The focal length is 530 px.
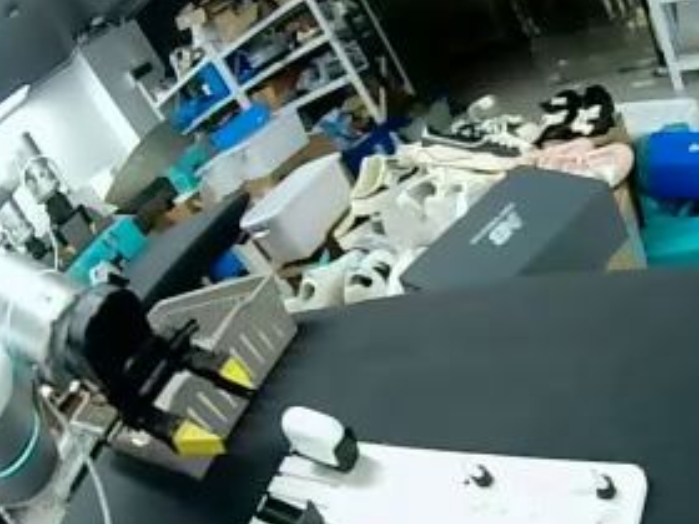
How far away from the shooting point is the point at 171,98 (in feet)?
16.403

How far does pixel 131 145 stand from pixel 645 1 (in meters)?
4.483

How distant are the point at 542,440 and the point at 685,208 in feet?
3.660

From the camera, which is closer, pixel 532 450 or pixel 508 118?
pixel 532 450

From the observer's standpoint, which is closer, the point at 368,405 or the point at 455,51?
the point at 368,405

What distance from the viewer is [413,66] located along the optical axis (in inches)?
154.14

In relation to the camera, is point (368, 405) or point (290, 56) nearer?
point (368, 405)

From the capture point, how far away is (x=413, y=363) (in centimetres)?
45.1

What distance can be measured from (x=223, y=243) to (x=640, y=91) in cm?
245.3

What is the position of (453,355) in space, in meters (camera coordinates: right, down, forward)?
(0.086, 0.078, 0.429)

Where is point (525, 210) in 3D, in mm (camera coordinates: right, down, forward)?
(275, -88, 809)

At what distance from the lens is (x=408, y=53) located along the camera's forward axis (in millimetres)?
3881

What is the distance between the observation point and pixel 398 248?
1096 mm

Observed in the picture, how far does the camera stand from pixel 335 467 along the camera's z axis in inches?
14.62

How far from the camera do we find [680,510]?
21.1 centimetres

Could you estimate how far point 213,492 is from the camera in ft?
1.566

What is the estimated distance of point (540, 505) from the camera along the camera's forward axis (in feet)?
0.848

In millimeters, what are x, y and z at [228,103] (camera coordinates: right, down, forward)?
(-1146, -1450, 4574)

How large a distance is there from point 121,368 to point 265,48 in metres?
4.114

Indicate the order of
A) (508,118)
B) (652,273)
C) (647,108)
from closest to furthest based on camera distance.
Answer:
1. (652,273)
2. (508,118)
3. (647,108)

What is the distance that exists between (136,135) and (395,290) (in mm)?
4721

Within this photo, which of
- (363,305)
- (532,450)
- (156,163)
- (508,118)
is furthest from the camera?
(156,163)

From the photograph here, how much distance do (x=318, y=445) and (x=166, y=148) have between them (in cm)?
461.0
